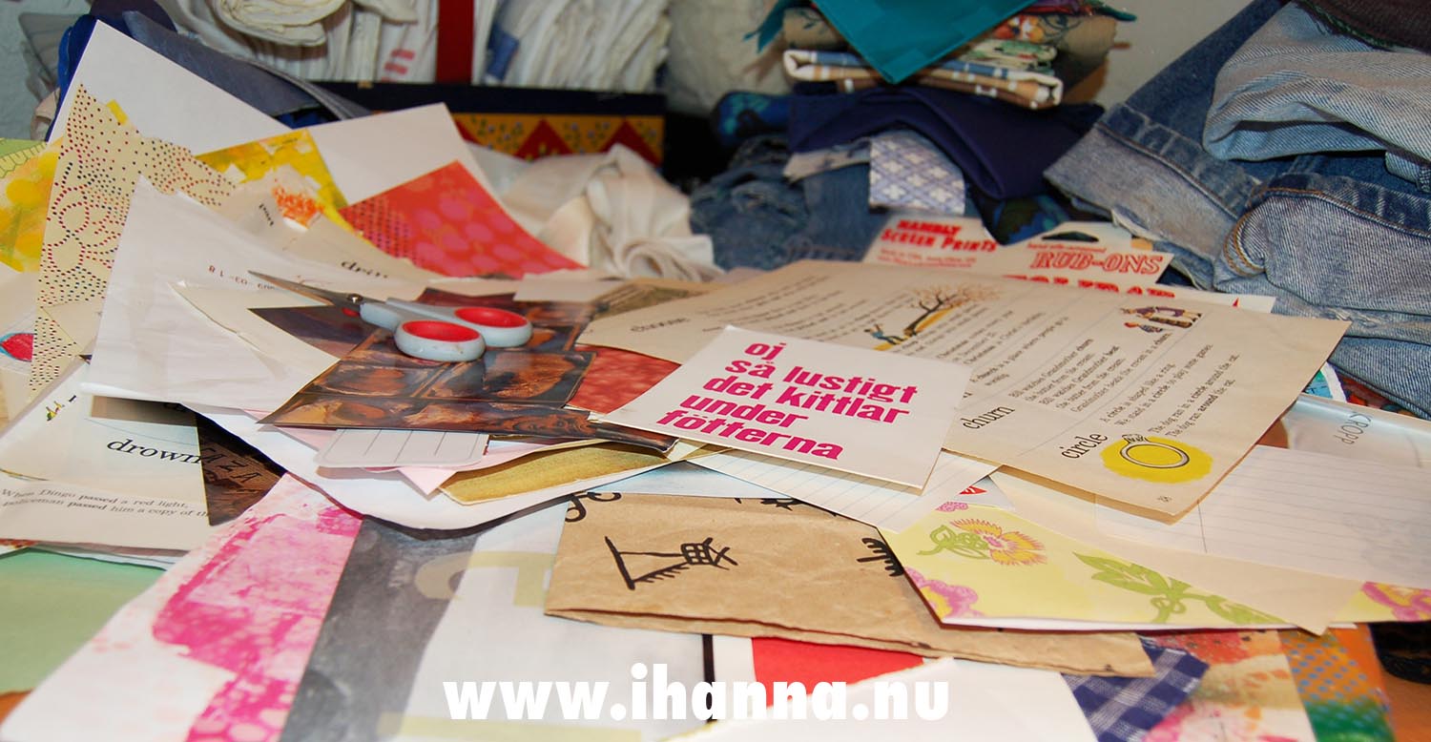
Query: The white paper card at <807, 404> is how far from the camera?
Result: approximately 50.1 centimeters
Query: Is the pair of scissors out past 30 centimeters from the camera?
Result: yes
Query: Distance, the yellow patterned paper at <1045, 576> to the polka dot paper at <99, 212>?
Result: approximately 45.1 centimeters
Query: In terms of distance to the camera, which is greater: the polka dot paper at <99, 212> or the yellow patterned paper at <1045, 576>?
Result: the polka dot paper
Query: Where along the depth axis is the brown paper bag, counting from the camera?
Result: approximately 41.3 centimeters
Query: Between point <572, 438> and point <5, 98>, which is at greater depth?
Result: point <5, 98>
